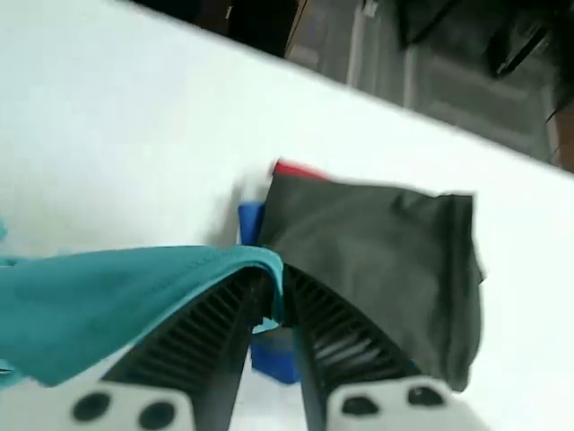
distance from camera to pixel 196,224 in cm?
Roughly 34.2 centimetres.
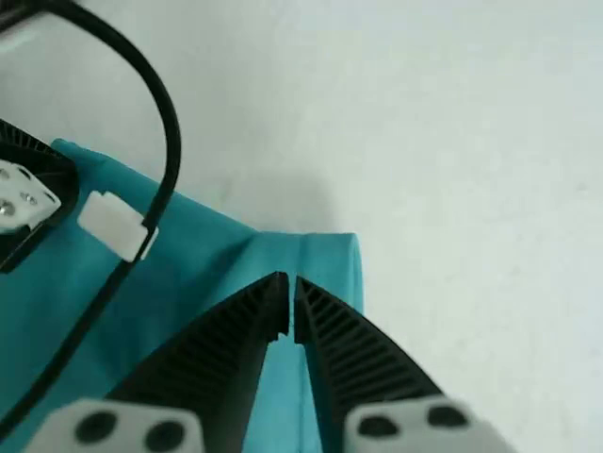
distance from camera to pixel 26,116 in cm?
Roughly 20.1 centimetres.
